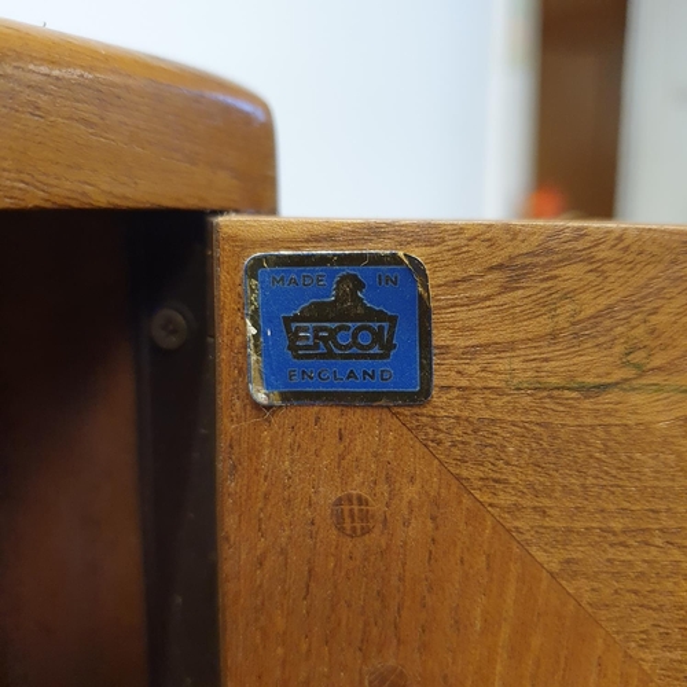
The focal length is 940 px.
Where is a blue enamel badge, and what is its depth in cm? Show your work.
Position in the image: (338, 329)
Edges: (246, 319), (430, 337)
Size in pixels = √((430 - 246)² + (337 - 319)²) = 185 px
Physical size ≈ 2.4 cm
Distance from the camera = focal length · physical size / size in pixels = 940 · 2.4 / 185 = 12.2 cm
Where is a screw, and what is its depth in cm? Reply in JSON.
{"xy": [169, 329], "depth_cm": 15.5}
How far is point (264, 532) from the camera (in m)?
0.126
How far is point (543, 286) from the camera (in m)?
0.120
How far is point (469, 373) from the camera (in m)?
0.122
